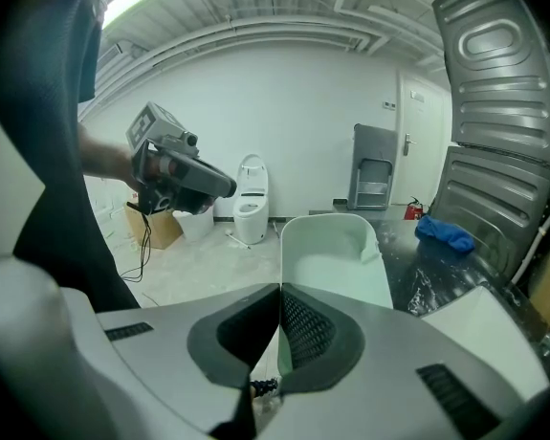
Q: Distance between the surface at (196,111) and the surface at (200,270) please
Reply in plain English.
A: Between the surface at (196,111) and the surface at (200,270), the distance is 1.97 m.
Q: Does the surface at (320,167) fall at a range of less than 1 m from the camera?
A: No.
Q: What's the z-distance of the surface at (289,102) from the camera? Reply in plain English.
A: The surface at (289,102) has a depth from the camera of 1.46 m.
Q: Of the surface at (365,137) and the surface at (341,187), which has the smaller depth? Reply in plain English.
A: Of the surface at (341,187) and the surface at (365,137), the one nearer the lens is the surface at (365,137).
